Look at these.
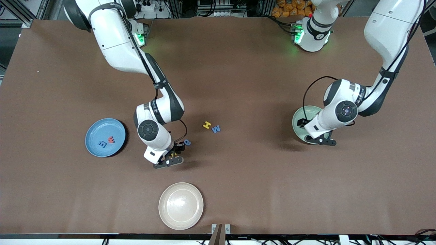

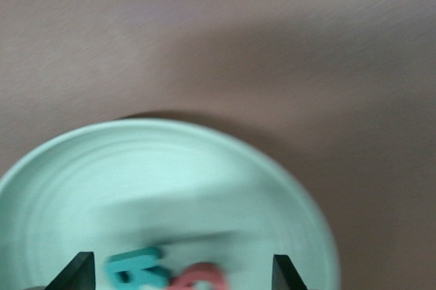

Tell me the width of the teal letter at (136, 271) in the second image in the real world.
2.3 cm
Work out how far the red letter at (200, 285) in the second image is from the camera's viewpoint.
19.2 cm
